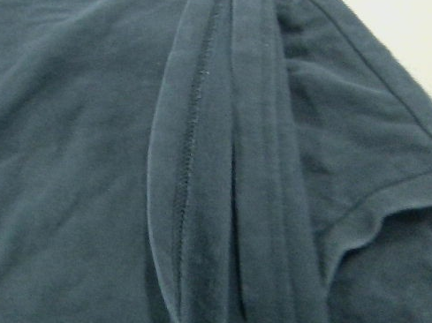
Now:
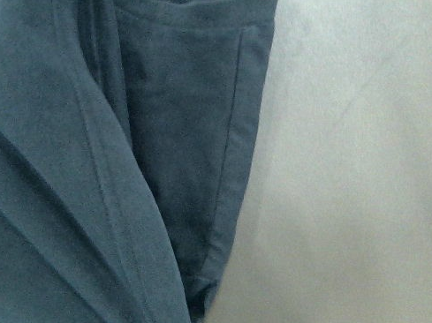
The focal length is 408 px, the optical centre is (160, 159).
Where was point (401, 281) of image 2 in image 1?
out of view
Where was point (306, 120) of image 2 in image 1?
out of view
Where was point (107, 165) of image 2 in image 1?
out of view
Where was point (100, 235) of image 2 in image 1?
out of view
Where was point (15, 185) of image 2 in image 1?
out of view
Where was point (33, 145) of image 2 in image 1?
out of view
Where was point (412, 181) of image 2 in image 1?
out of view
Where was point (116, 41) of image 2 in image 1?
out of view
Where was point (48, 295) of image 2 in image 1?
out of view
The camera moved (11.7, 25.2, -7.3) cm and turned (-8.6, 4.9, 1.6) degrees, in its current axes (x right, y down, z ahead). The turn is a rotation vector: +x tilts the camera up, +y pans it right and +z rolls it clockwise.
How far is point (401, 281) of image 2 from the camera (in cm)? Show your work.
Same point in image 1: out of view, so can't triangulate
Estimated depth ≈ 18.3 cm
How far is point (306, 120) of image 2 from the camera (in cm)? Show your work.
Same point in image 1: out of view, so can't triangulate
Estimated depth ≈ 20.3 cm
